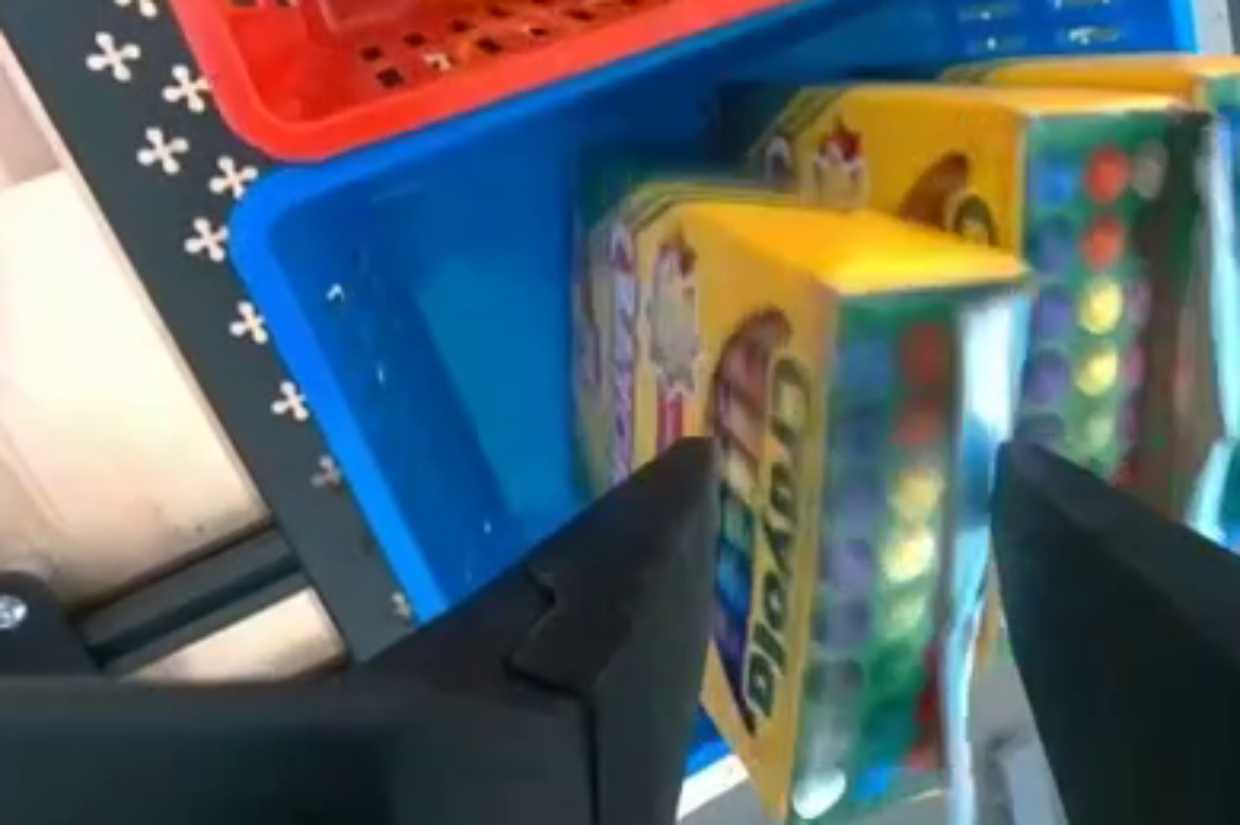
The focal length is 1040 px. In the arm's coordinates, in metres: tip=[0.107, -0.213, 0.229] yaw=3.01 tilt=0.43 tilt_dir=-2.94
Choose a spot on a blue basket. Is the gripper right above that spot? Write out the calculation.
Blue basket: at (396, 243)
Going straight down, the gripper lands at: (871, 475)
Gap right in the image ≈ -0.041 m
Gap up in the image ≈ 0.011 m
Image right, in the arm's axes = (cos(yaw), sin(yaw)) = (cos(3.01), sin(3.01)) = (-0.991, 0.131)
Image up, in the arm's axes = (-sin(yaw), cos(yaw)) = (-0.131, -0.991)
Move = gap right · image right + gap up · image up = -0.041 · (-0.991, 0.131) + 0.011 · (-0.131, -0.991) = (0.039, -0.016) m
Goal = tip + move = (0.107, -0.213) + (0.039, -0.016) = (0.146, -0.229) m
Length of the move = √(0.039² + (-0.016)²) = 0.042 m
Lined up (within 0.02 m)? 0.042 ≥ 0.02, so no
